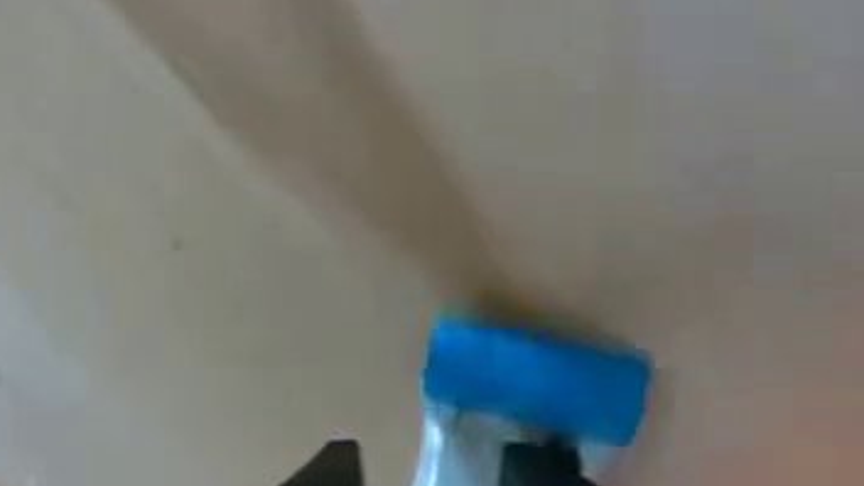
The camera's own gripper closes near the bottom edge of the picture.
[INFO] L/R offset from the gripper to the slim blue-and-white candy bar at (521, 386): right by 1.1 cm
